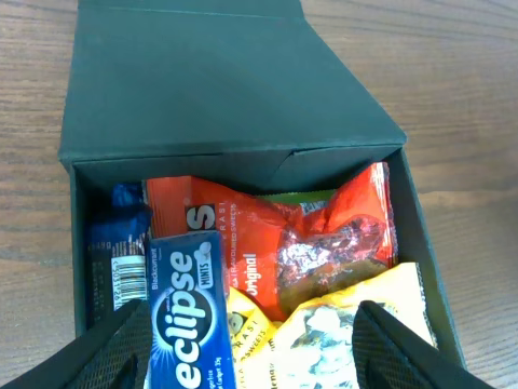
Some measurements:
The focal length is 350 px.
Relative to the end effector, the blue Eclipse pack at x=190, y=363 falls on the left.
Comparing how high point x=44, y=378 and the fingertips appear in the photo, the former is lower.
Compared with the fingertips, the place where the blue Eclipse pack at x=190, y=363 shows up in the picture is lower.
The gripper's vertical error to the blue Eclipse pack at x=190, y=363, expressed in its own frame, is 5.9 centimetres down.
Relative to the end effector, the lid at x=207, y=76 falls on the left.
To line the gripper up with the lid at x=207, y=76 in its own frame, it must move 4.1 centimetres up.
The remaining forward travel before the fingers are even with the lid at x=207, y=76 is 17.2 centimetres.
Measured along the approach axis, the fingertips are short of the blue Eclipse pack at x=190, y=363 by 3.3 centimetres.
